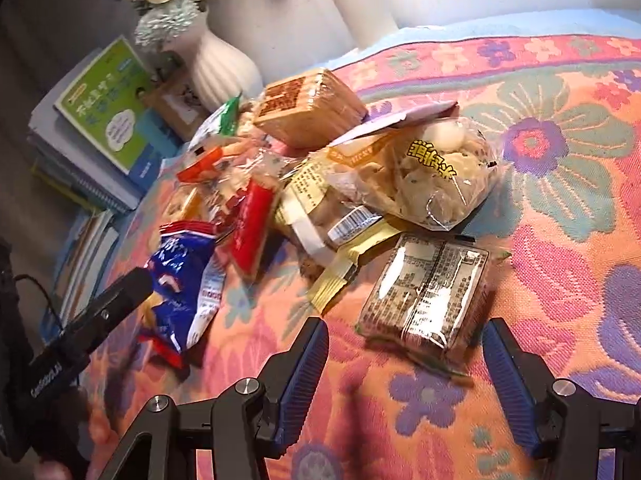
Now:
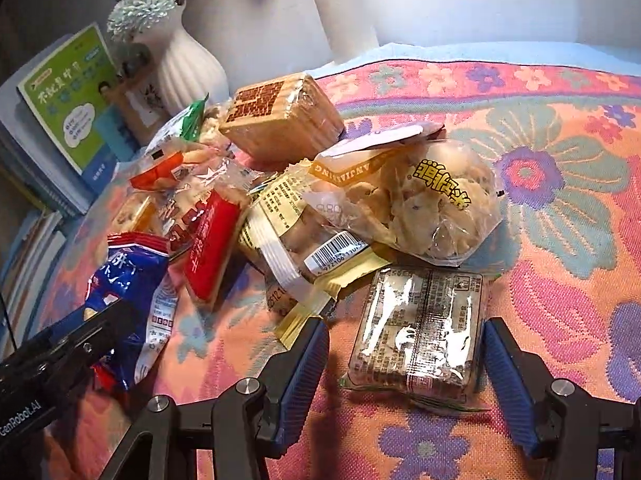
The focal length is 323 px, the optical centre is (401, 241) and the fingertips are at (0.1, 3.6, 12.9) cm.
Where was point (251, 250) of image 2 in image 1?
[285, 227]
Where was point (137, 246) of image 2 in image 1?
[186, 232]
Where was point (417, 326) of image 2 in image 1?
[421, 288]
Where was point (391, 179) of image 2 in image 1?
[391, 159]
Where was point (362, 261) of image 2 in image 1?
[377, 231]
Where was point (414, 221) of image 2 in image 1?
[412, 193]
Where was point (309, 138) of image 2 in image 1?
[332, 125]
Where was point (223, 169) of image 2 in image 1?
[260, 158]
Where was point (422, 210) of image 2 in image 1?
[420, 184]
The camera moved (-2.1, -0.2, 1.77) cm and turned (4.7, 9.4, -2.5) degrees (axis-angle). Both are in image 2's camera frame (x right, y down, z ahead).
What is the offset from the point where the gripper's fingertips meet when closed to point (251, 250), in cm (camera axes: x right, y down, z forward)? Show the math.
Same point in image 1: (285, 227)
Lens distortion: too large to triangulate
Estimated depth: about 14.1 cm
Right of the camera: about -7.1 cm
Down from the camera: about 0.4 cm
From the fingertips = (right, down, depth) - fingertips = (-7.1, 0.4, 14.1) - (0.1, 3.6, 12.9) = (-7.2, -3.2, 1.2) cm
If I closed now, would that point be between the fingertips? no
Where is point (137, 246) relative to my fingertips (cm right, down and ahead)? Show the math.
Same point in image 1: (186, 232)
Lens distortion: too large to triangulate
Estimated depth: about 14.6 cm
Right of the camera: about -16.0 cm
Down from the camera: about 0.3 cm
From the fingertips = (right, down, depth) - fingertips = (-16.0, 0.3, 14.6) - (0.1, 3.6, 12.9) = (-16.1, -3.3, 1.7) cm
If I closed now, would that point be between the fingertips? no
